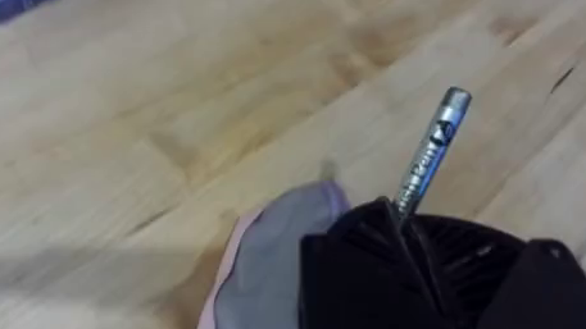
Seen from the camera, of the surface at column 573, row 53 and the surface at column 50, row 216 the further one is the surface at column 573, row 53.
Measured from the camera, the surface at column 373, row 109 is 36.3 cm away.
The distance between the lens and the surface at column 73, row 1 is 30.9 cm.
